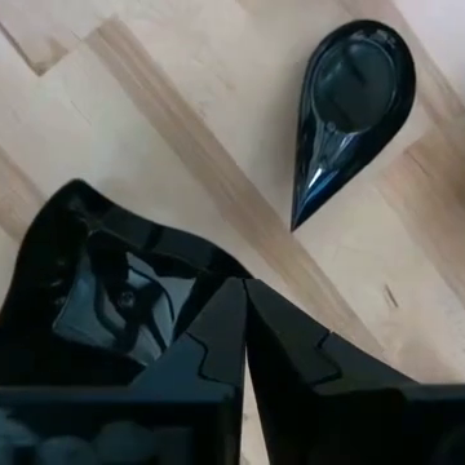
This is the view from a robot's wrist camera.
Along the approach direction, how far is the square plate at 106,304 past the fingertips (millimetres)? Around 66 millimetres.
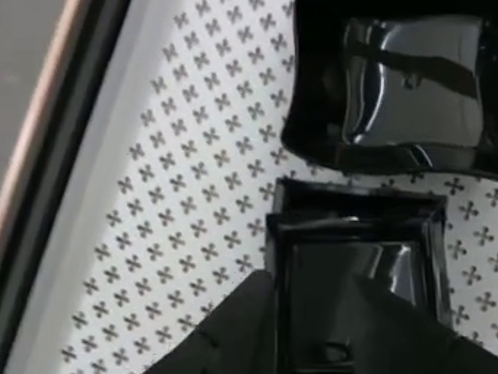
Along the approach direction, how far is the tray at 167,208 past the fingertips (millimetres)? Around 102 millimetres.
